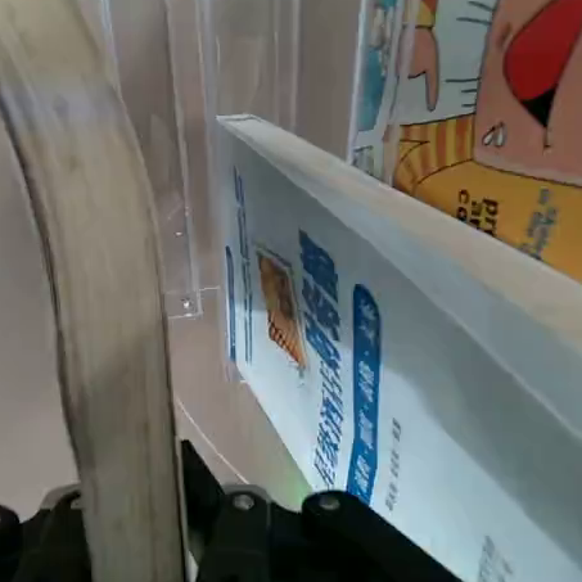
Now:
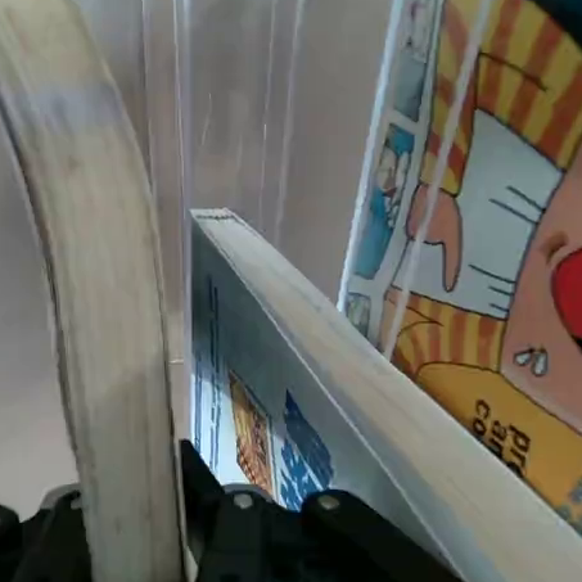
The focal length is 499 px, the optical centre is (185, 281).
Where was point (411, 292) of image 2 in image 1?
[403, 125]
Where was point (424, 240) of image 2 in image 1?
[409, 76]
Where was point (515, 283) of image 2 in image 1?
[479, 78]
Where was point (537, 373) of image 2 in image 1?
[499, 144]
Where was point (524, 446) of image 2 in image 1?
[494, 210]
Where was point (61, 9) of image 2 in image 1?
moved
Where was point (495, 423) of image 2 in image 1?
[473, 204]
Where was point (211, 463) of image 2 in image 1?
[246, 359]
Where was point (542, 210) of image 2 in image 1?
[493, 10]
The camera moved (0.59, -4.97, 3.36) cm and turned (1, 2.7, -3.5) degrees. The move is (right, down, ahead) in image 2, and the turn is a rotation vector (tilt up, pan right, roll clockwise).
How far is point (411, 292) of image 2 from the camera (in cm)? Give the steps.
In image 1: (403, 125)
Lens distortion: small
With the camera's turn undone = (403, 125) rotated by (-1, -2.7, 3.5) degrees = (383, 150)
Shift in y = 150 - 292 = -142 px
Pixels from centre = 150 - 281 = -131 px
Depth = (focal length · move down - pixels from centre · move ahead) / shift = (499 · (-4.97) - (-131) · 3.36) / (-142) = (-2480.03 - (-440.16)) / (-142) = -2039.87 / (-142) = 14.4 cm
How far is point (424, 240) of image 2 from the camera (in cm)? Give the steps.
In image 1: (409, 76)
Lens distortion: small
With the camera's turn undone = (409, 76) rotated by (-1, -2.7, 3.5) degrees = (391, 103)
Shift in y = 103 - 240 = -137 px
Pixels from centre = 103 - 281 = -178 px
Depth = (focal length · move down - pixels from centre · move ahead) / shift = (499 · (-4.97) - (-178) · 3.36) / (-137) = (-2480.03 - (-598.08)) / (-137) = -1881.95 / (-137) = 13.7 cm
